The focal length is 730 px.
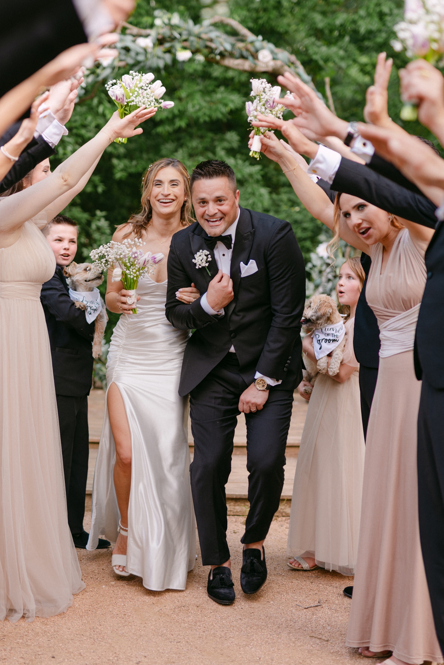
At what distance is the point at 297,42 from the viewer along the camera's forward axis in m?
10.2

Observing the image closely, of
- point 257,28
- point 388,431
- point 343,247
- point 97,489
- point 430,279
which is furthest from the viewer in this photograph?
point 257,28

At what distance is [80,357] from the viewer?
4791mm

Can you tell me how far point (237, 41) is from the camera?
8.16 meters

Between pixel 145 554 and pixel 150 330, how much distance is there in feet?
4.51

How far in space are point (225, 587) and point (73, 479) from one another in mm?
1394

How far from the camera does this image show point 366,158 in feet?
8.34

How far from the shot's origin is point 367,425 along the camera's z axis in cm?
395

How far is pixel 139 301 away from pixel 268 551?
196 centimetres

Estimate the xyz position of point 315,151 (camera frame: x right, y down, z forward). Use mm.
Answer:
(374, -723, 2889)

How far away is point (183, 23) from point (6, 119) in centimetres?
644

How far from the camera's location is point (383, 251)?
11.2 ft

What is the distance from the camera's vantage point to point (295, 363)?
14.6 feet

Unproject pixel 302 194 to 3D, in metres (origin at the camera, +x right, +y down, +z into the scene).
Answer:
(0.42, -0.73, 3.84)

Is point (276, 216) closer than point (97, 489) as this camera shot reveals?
No

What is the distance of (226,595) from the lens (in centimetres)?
413

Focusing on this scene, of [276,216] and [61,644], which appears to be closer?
[61,644]

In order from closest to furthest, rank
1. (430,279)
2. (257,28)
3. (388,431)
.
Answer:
(430,279), (388,431), (257,28)

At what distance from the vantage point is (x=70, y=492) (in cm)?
493

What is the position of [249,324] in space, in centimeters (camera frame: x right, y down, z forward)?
(17, -5, 442)

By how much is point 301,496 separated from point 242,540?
0.49 metres

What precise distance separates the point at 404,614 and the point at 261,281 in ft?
6.57

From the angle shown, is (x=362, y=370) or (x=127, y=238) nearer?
(x=362, y=370)
